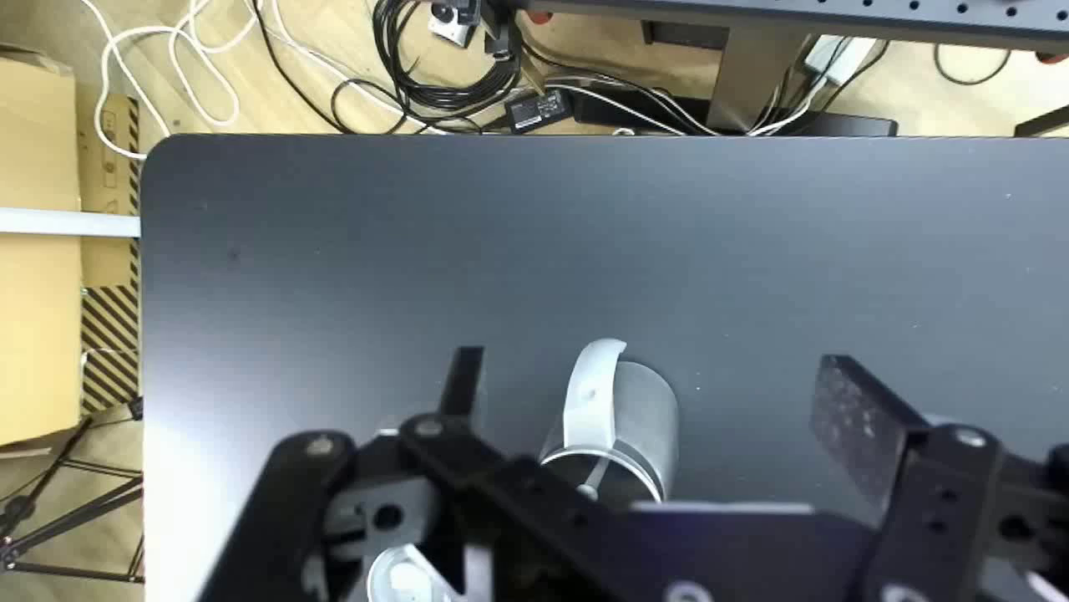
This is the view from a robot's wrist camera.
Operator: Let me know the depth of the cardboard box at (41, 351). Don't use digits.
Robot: Fifty inches.
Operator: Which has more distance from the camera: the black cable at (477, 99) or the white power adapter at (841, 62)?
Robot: The black cable.
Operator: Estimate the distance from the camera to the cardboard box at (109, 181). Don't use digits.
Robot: Fifty-seven inches.
